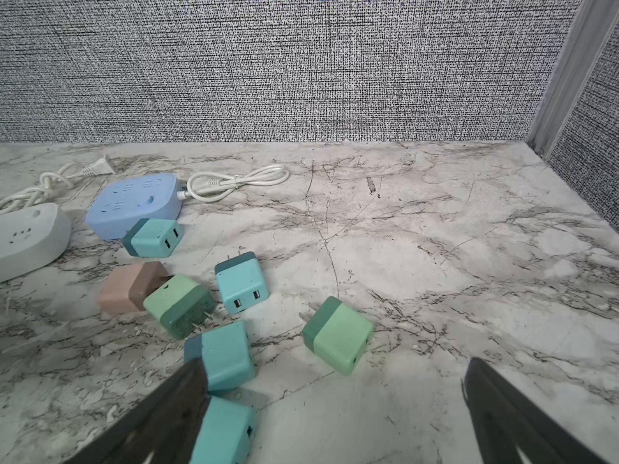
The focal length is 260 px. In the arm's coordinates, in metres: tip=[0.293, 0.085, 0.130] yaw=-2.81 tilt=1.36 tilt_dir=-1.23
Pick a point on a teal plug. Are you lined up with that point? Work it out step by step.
Teal plug: at (152, 237)
Spot straight below the gripper: (345, 462)
Error right in the image ≈ -0.210 m
Error up in the image ≈ 0.180 m
Image right, in the arm's axes = (cos(yaw), sin(yaw)) = (cos(-2.81), sin(-2.81)) = (-0.946, -0.326)
Image up, in the arm's axes = (-sin(yaw), cos(yaw)) = (0.326, -0.946)
Move = error right * image right + error up * image up = -0.210 * (-0.946, -0.326) + 0.180 * (0.326, -0.946) = (0.257, -0.102) m
New position = tip + move = (0.293, 0.085) + (0.257, -0.102) = (0.550, -0.017) m
Distance to move = sqrt(0.257^2 + (-0.102)^2) = 0.277 m
Lined up (within 0.02 m)? 0.277 >= 0.02, so no
